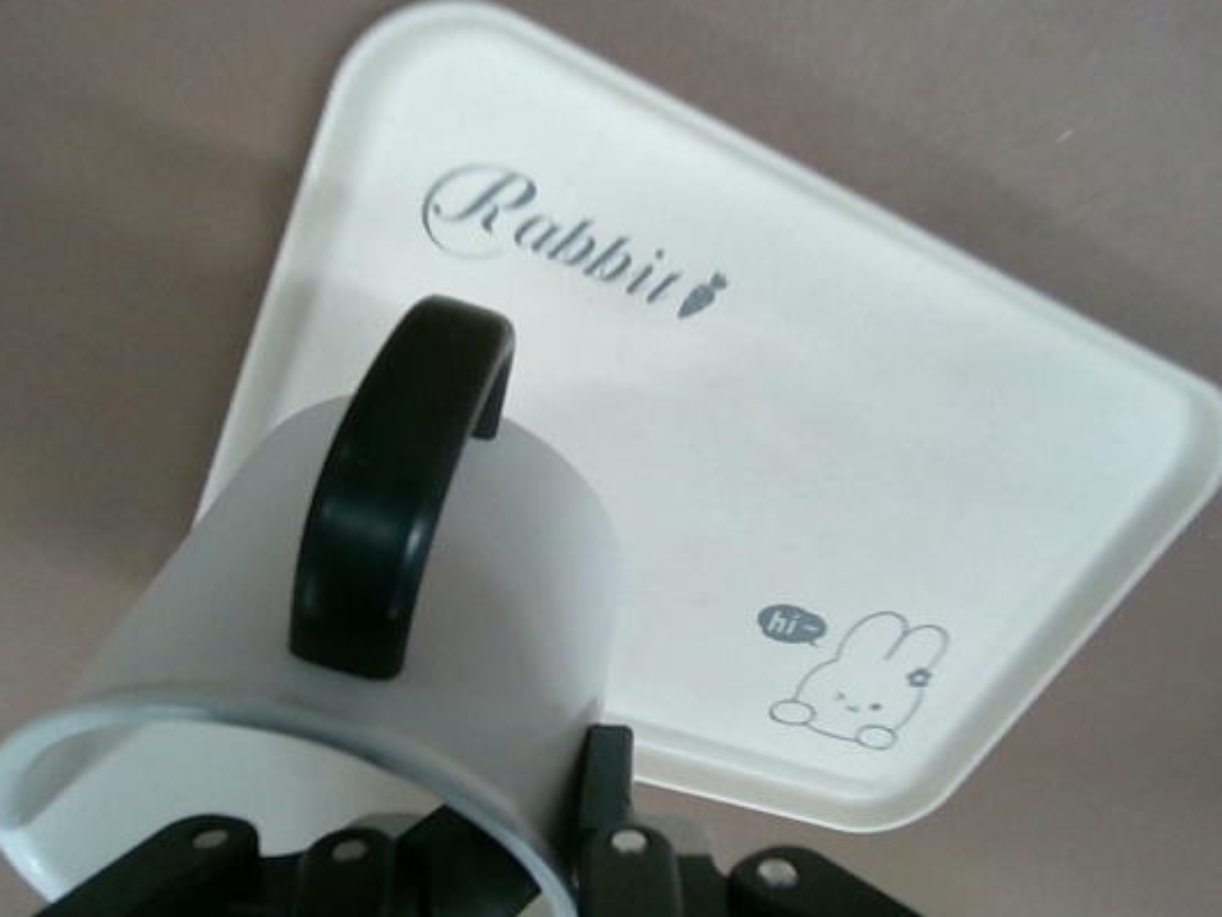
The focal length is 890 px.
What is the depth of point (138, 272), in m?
0.24
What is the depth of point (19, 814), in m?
0.13
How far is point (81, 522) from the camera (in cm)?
27.5
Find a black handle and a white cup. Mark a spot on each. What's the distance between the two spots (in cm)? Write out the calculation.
Black handle: pixel (398, 483), depth ≈ 11.2 cm
White cup: pixel (455, 600), depth ≈ 13.2 cm
Gap in the image plane ≈ 1.8 cm
Depth gap = 13.2 - 11.2 = 2.0 cm
Straight-line distance = √(gap in the image plane² + depth gap²) = √(1.8² + 2.0²) = 2.7 cm
